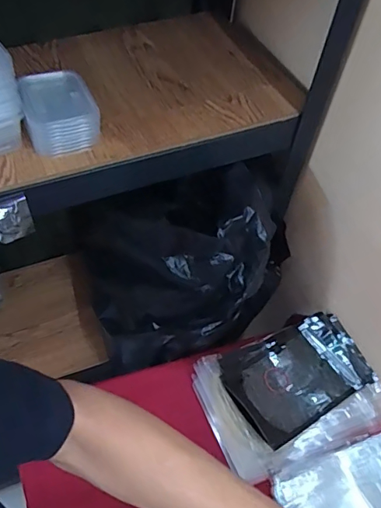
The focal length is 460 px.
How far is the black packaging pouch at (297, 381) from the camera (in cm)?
67.5
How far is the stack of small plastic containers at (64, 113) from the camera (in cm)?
57.1
